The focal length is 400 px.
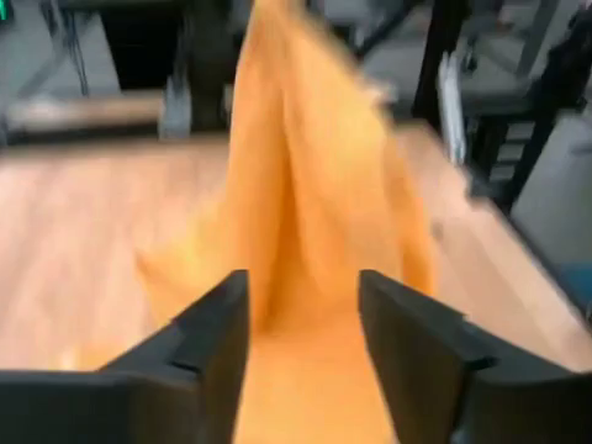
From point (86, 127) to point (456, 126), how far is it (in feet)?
1.992

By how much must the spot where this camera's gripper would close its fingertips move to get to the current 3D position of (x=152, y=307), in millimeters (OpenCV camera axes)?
(-148, 67, 284)

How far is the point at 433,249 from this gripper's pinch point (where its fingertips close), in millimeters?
392

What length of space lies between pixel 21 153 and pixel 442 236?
648 millimetres

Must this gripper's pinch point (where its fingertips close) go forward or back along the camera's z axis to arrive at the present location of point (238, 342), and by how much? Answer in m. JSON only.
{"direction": "back", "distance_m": 0.025}

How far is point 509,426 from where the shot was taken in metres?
0.053

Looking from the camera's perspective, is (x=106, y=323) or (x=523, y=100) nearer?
(x=106, y=323)

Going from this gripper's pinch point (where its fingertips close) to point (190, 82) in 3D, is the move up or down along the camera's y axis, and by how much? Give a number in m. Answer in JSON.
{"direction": "up", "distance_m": 0.234}

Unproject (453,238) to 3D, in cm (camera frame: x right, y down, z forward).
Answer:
(18.5, 2.0, 48.5)

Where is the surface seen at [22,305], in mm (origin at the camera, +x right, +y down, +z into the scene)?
(-285, 87, 394)

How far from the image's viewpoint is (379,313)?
0.094 m

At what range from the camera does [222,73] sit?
0.604m

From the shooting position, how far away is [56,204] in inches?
20.52

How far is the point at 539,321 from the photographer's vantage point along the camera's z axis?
1.306 ft

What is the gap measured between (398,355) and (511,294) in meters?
0.395

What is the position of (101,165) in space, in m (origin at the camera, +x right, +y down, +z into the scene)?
(-0.299, -0.086, 0.594)

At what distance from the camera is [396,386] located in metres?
0.087

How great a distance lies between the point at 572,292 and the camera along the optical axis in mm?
424

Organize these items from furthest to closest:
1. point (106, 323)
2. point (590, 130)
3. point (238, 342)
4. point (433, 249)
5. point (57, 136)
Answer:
1. point (590, 130)
2. point (57, 136)
3. point (433, 249)
4. point (106, 323)
5. point (238, 342)

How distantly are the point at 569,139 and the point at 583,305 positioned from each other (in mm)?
2274

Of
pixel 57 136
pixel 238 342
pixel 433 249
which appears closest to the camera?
pixel 238 342

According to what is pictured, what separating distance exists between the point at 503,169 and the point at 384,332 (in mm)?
773

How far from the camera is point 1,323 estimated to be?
0.376 meters

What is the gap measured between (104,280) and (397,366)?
41.1cm

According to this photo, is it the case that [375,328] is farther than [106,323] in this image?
No

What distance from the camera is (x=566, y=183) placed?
1962mm
